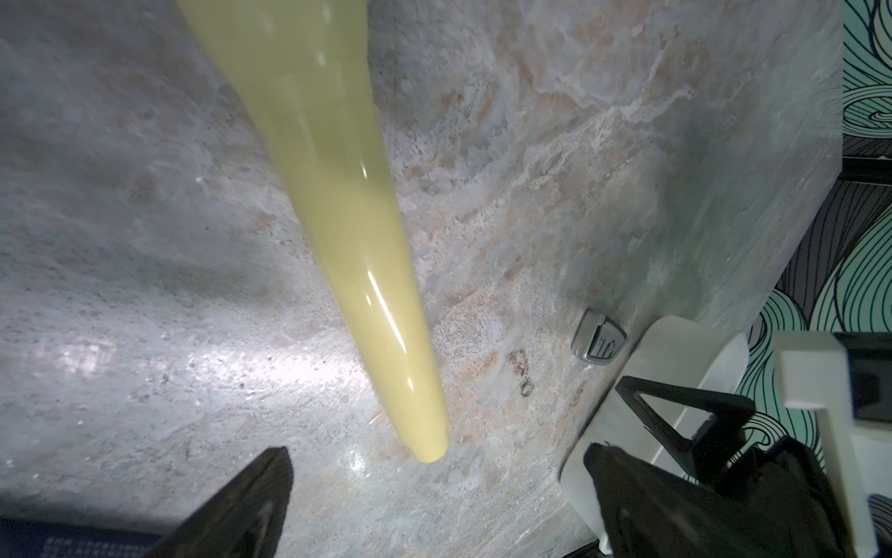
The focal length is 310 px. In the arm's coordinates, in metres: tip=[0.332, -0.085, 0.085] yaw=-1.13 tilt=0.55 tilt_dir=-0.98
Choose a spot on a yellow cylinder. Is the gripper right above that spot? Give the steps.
Yellow cylinder: pixel (337, 194)
Spot straight below the gripper: (381, 371)
Gap right in the image ≈ -0.011 m
Gap up in the image ≈ 0.070 m
Image right, in the arm's axes = (cos(yaw), sin(yaw)) = (cos(-1.13), sin(-1.13)) = (0.427, -0.904)
Image up, in the arm's axes = (-sin(yaw), cos(yaw)) = (0.904, 0.427)
Move = gap right × image right + gap up × image up = -0.011 × (0.427, -0.904) + 0.070 × (0.904, 0.427) = (0.059, 0.040) m
Goal = tip + move = (0.332, -0.085) + (0.059, 0.040) = (0.391, -0.045) m
Length of the move = √(0.059² + 0.040²) = 0.071 m
Lined up (within 0.02 m)? 0.071 ≥ 0.02, so no
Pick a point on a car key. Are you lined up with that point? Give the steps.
Car key: pixel (599, 340)
Spot straight below the gripper: (381, 371)
Gap right in the image ≈ 0.193 m
Gap up in the image ≈ -0.056 m, ignoring height (the point only appears above the landing spot because of the viewpoint)
Image right, in the arm's axes = (cos(yaw), sin(yaw)) = (cos(-1.13), sin(-1.13)) = (0.427, -0.904)
Image up, in the arm's axes = (-sin(yaw), cos(yaw)) = (0.904, 0.427)
Move = gap right × image right + gap up × image up = 0.193 × (0.427, -0.904) + (-0.056) × (0.904, 0.427) = (0.032, -0.198) m
Goal = tip + move = (0.332, -0.085) + (0.032, -0.198) = (0.364, -0.283) m
Length of the move = √(0.032² + (-0.198)²) = 0.201 m
Lined up (within 0.02 m)? 0.201 ≥ 0.02, so no
